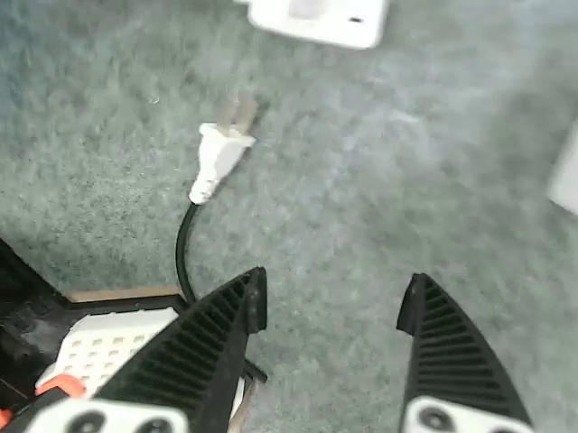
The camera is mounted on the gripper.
how far away is the spot at pixel (391, 25) from the camera in this shot
(Unit: metres) Use a full sentence. -> The spot at pixel (391, 25) lies at roughly 0.172 m from the camera.
Tell me how far into the scene the white two-prong plug at (219, 152) sits, measured from the camera. (Unit: metres) Use a full sentence. -> The distance from the camera to the white two-prong plug at (219, 152) is 0.170 m.
How far does the spot at pixel (11, 36) lie from the point of view of this shot? (Unit: metres) Use a full sentence. -> The photo places the spot at pixel (11, 36) at a depth of 0.171 m.
Looking at this photo, is the spot at pixel (237, 286) farther from the camera than the spot at pixel (192, 128)? Yes or no? -> No
From the camera, how far is the spot at pixel (432, 132)? (Unit: metres) Use a full sentence. -> In this image, the depth of the spot at pixel (432, 132) is roughly 0.188 m.
How far is the spot at pixel (67, 165) from me, looking through this camera? (Unit: metres) Use a full sentence. -> Relative to the camera, the spot at pixel (67, 165) sits at a depth of 0.191 m.
What's the length of the vector from the white two-prong plug at (219, 152) to the spot at pixel (11, 36)? (Unit: metres) Use a full sentence. -> The estimated distance from the spot at pixel (11, 36) to the white two-prong plug at (219, 152) is 0.101 m.
Estimate the distance from the camera to the spot at pixel (483, 292). (Unit: metres) Use a full sentence. -> In camera coordinates, the spot at pixel (483, 292) has a depth of 0.220 m.
